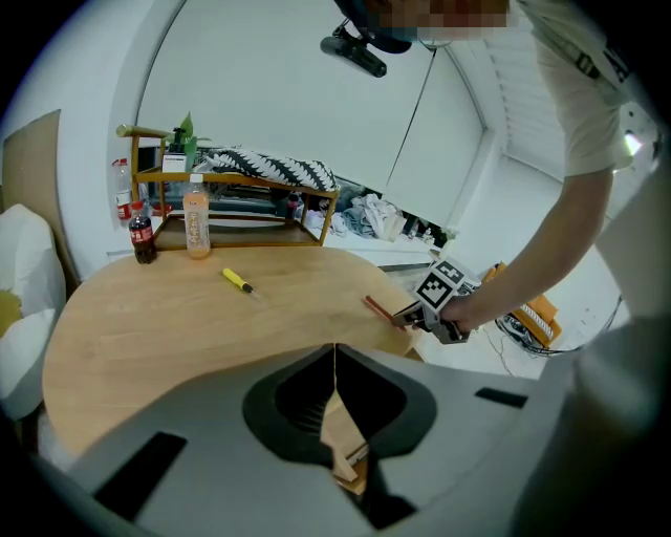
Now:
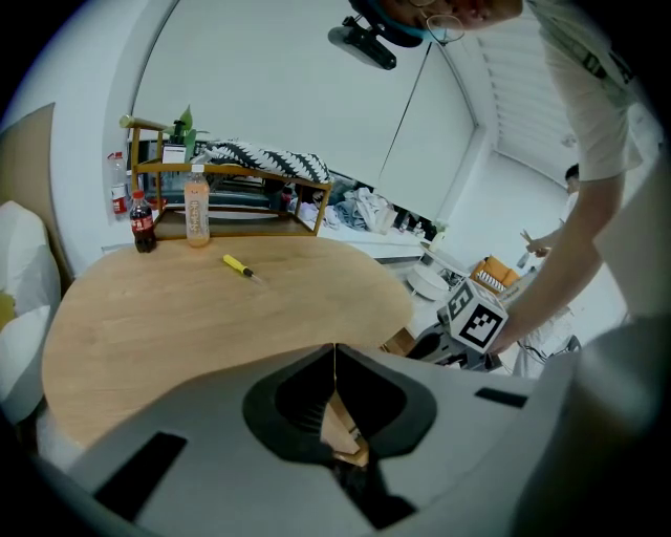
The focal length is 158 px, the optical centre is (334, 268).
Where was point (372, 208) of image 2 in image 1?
[380, 214]
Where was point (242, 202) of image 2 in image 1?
[248, 210]
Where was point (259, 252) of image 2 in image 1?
[261, 264]
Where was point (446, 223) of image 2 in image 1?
[456, 230]
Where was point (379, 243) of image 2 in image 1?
[387, 251]
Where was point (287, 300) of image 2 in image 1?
[288, 318]
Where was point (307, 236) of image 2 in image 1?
[312, 246]
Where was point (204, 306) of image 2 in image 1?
[202, 324]
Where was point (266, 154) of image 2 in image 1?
[269, 162]
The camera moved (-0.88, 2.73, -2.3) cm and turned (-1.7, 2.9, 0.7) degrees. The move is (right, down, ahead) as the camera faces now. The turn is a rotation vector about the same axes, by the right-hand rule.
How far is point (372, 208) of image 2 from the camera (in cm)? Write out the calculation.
Match in image 1: (380, 214)
Lens distortion: small
Without the rotation = (380, 214) rotated by (1.7, -2.9, -0.7) degrees = (371, 209)
Parallax in x = 371 - 372 = -1 px, too small to triangulate
Depth by eye ≈ 126.3 cm
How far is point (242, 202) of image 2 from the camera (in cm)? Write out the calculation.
Match in image 1: (248, 210)
Lens distortion: too large to triangulate
Depth by eye ≈ 92.1 cm
